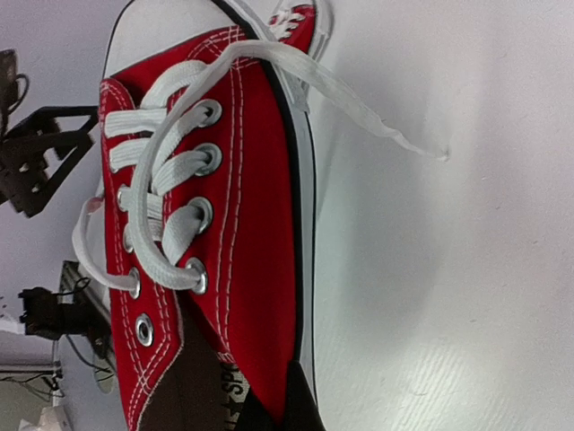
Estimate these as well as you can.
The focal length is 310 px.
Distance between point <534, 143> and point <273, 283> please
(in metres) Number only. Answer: 0.252
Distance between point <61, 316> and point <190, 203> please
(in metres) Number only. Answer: 0.570
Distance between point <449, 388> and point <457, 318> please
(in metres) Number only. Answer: 0.059
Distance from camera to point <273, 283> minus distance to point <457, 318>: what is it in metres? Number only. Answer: -0.128
